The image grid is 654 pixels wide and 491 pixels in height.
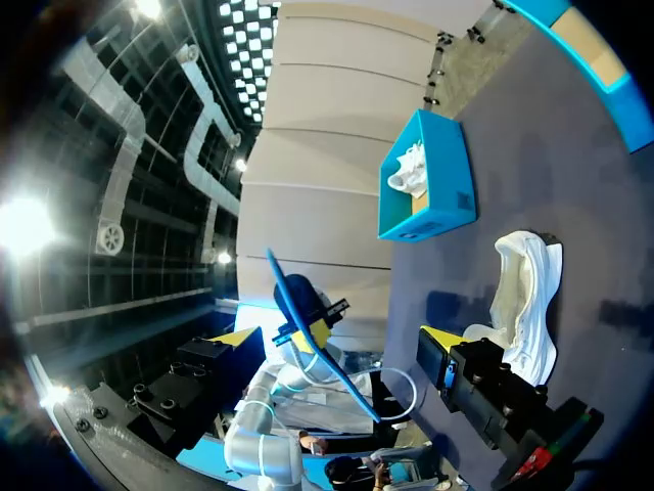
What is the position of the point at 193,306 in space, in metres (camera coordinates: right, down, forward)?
(-3.957, 1.463, 4.633)

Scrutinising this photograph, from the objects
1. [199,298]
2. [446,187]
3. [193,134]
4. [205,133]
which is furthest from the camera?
[199,298]

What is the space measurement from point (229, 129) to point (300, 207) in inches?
189.12

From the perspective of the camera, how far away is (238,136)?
4743 mm

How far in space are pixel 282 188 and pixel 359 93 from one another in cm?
134.6

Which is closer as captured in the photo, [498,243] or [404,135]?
[498,243]

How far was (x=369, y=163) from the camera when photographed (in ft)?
6.64

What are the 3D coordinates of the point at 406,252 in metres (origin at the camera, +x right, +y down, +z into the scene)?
(0.261, 0.002, 0.849)

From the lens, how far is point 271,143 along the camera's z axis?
6.332 feet

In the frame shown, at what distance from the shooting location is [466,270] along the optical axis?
46.6 centimetres

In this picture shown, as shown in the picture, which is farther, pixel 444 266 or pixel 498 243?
pixel 444 266

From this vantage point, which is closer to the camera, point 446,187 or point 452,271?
point 446,187

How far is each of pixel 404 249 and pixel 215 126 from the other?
574.4 cm

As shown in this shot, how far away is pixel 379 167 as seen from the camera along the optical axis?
202.9cm

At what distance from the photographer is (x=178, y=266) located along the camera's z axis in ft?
13.64

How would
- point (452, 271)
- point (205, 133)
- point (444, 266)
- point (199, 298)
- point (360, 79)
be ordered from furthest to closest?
point (199, 298)
point (205, 133)
point (360, 79)
point (444, 266)
point (452, 271)

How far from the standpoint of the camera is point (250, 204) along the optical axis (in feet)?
6.04

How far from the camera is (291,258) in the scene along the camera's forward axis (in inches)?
76.73

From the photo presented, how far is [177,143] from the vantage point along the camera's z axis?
10.198 feet

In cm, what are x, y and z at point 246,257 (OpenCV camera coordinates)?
(-90.5, 5.4, 191.5)

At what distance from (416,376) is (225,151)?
6416mm

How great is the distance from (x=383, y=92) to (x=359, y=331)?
2594 mm

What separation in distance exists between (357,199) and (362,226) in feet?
0.81
